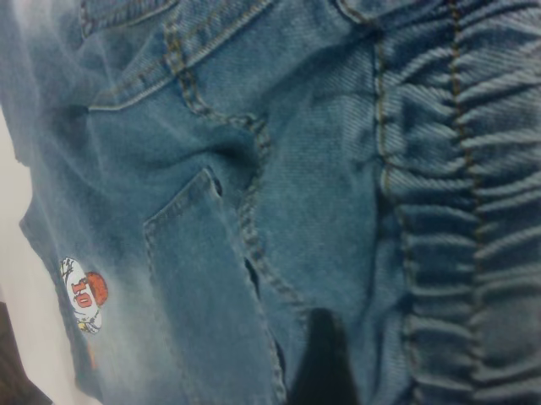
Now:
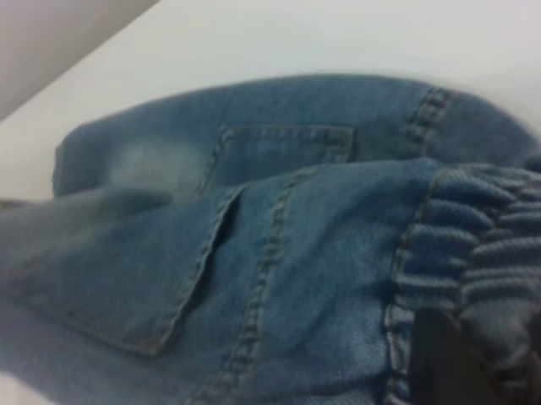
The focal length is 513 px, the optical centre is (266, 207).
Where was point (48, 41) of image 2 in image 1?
out of view
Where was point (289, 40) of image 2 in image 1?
out of view
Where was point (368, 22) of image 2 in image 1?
out of view
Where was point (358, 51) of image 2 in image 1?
out of view
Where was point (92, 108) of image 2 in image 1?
out of view
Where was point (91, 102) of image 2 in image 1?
out of view
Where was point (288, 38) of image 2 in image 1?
out of view
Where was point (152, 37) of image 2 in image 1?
out of view
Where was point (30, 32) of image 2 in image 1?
out of view
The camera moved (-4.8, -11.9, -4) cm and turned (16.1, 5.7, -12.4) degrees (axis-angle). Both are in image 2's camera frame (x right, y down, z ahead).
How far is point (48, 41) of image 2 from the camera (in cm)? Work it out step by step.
Same point in image 1: out of view, so can't triangulate
Depth by eye ≈ 60.1 cm
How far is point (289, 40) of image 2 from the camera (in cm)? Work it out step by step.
Same point in image 1: out of view, so can't triangulate
Depth by eye ≈ 33.6 cm
